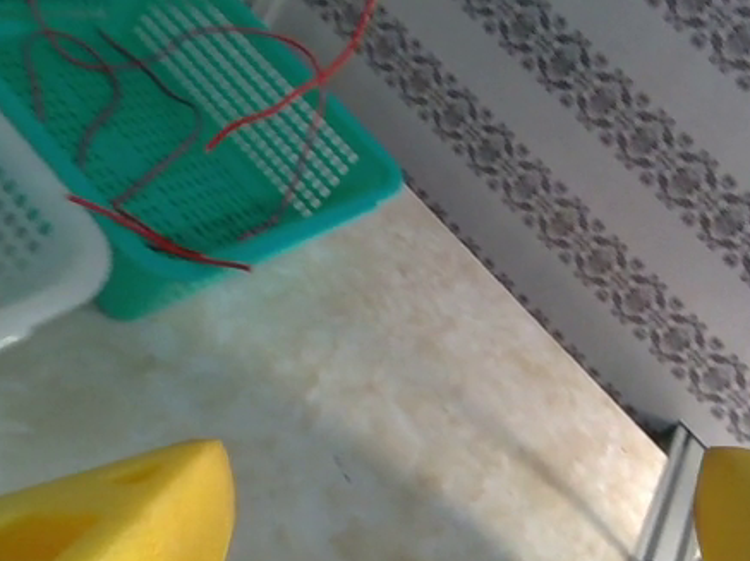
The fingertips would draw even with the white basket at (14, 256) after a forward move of 24.6cm.
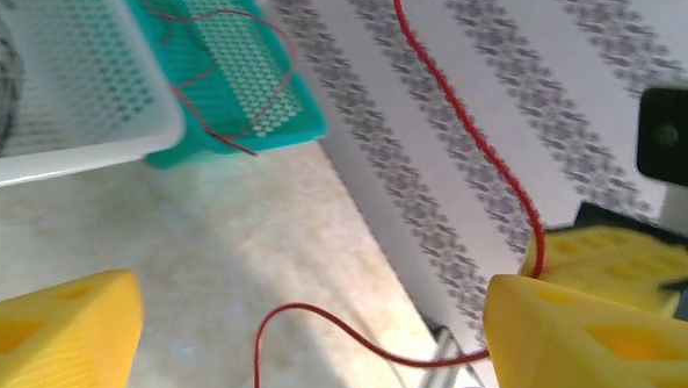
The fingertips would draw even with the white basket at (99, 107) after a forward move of 31.5cm.
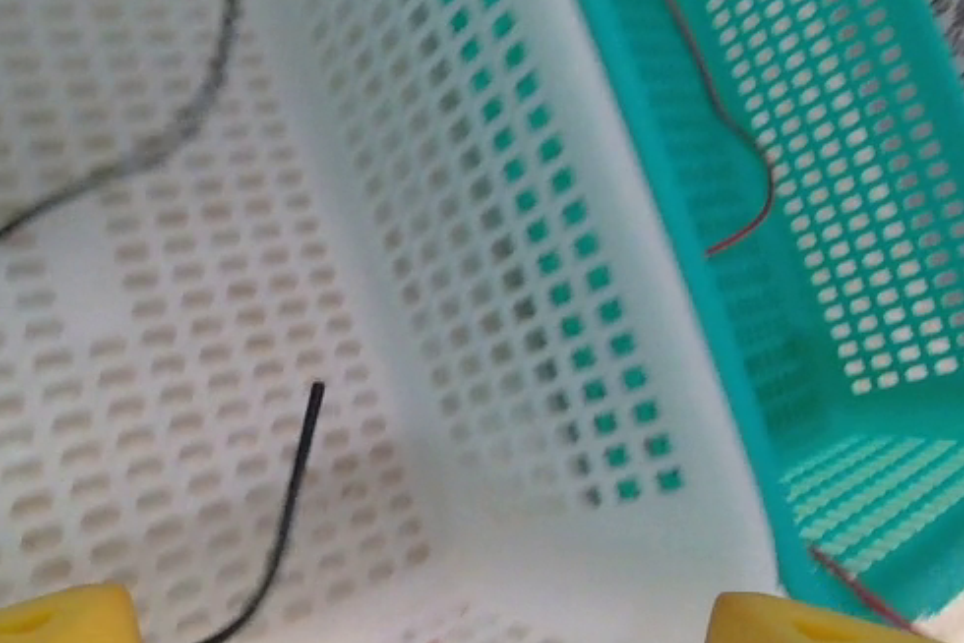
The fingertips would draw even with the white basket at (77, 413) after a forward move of 12.2cm.
